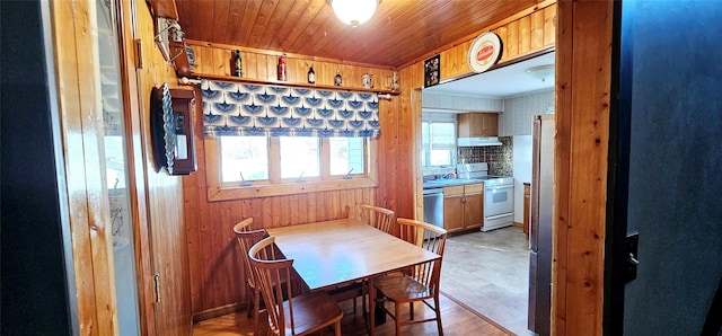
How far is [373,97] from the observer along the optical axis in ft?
10.5

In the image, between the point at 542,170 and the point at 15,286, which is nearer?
the point at 15,286

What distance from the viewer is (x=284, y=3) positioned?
1866 millimetres

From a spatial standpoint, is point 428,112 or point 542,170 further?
point 428,112

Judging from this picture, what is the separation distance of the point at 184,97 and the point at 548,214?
8.12 ft

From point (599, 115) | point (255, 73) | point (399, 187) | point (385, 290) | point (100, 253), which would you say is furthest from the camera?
point (399, 187)

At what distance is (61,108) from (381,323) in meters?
2.49

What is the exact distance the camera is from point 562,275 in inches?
37.9

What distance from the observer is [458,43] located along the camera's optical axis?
2.52 m

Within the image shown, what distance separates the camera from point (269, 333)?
2.32 meters

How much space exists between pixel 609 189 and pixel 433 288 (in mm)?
1539

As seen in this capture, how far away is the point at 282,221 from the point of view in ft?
9.48

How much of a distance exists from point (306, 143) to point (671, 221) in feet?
8.64

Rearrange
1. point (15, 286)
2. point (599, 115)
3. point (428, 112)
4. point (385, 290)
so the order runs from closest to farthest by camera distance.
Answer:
point (15, 286) → point (599, 115) → point (385, 290) → point (428, 112)

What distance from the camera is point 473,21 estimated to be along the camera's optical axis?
7.11 ft

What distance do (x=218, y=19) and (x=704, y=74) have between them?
2.55 m

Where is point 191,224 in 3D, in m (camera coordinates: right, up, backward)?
(-1.44, -0.48, -2.54)

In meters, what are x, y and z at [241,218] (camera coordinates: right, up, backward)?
(-1.09, -0.46, -2.74)

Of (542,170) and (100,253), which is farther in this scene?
(542,170)

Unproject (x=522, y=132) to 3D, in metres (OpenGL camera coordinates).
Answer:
(2.74, 0.60, -5.06)

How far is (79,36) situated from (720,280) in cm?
223

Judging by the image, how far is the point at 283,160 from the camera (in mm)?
2961

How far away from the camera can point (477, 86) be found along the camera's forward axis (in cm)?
442
